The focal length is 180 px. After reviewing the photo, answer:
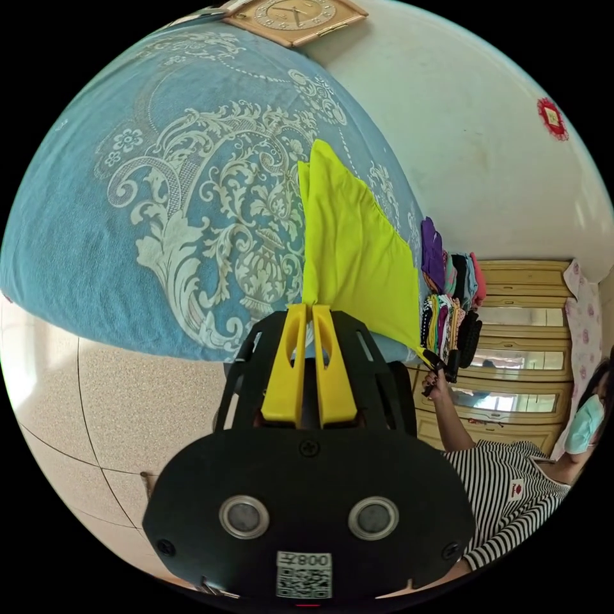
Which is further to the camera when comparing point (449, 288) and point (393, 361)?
point (449, 288)

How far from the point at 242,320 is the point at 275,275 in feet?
0.376

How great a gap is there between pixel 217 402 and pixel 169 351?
1083 mm

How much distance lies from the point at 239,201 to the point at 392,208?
958 mm

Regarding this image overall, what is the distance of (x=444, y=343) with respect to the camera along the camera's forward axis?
4.183 feet

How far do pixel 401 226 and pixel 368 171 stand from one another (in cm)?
45.7

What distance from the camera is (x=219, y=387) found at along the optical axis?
3.541 ft

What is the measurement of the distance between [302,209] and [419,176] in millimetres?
1647

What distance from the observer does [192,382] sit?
0.960 meters

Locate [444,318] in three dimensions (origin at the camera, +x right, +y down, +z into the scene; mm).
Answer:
(1197, 60, 1306)

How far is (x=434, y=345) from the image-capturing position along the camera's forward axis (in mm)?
1306

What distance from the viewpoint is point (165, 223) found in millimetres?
204

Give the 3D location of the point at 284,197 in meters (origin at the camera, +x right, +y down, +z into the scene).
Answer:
(-0.055, -0.267, 0.367)

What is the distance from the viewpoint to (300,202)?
0.401 meters

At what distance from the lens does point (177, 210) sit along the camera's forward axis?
21.3 centimetres

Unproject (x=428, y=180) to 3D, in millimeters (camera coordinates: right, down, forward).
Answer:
(1136, -1238, 1187)

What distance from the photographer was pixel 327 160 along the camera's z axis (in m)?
0.420

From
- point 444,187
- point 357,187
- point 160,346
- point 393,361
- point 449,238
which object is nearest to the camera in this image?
point 160,346

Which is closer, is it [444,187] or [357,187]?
[357,187]

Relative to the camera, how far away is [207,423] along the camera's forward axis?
1.015m

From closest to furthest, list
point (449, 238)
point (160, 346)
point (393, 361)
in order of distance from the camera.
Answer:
point (160, 346) → point (393, 361) → point (449, 238)

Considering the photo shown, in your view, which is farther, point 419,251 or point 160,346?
point 419,251

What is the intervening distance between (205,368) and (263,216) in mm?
1065
